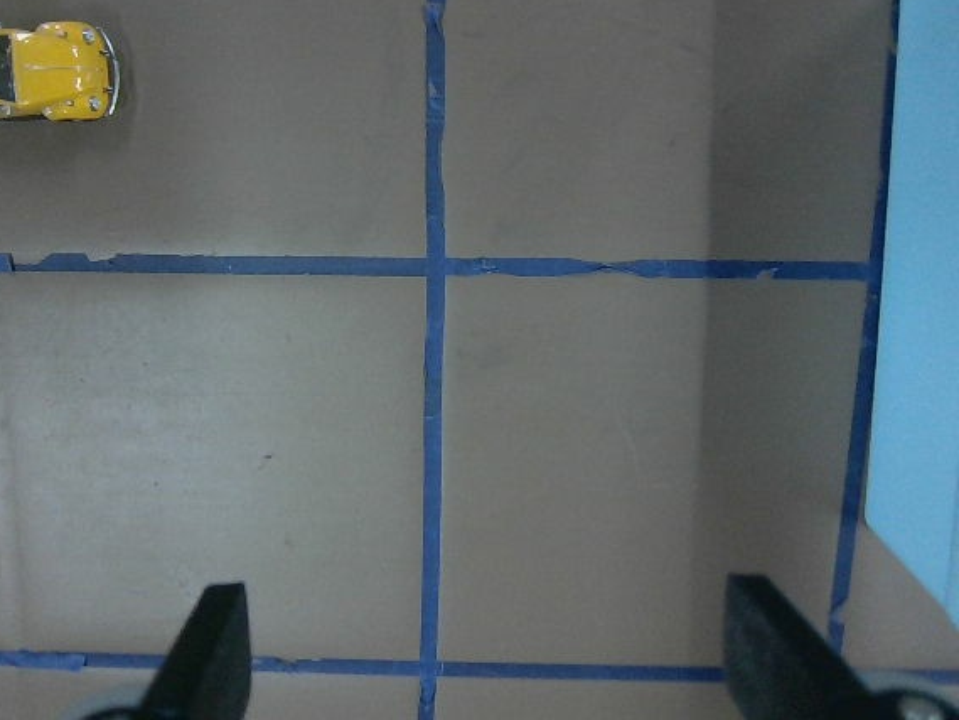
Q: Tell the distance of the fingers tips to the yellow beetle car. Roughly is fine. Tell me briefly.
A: I estimate 345 mm.
